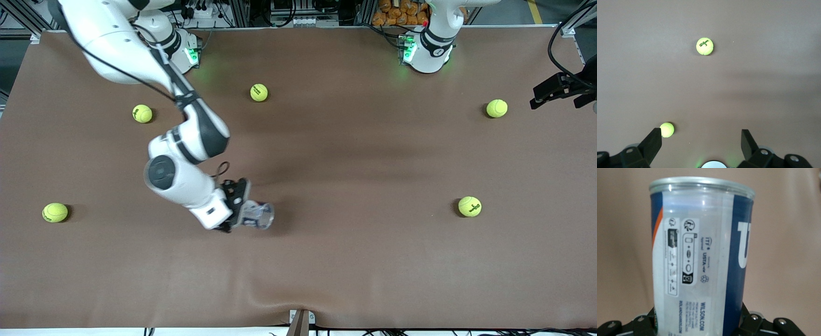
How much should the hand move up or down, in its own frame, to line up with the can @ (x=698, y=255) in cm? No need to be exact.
7 cm up

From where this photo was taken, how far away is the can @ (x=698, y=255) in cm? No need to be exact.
~8 cm

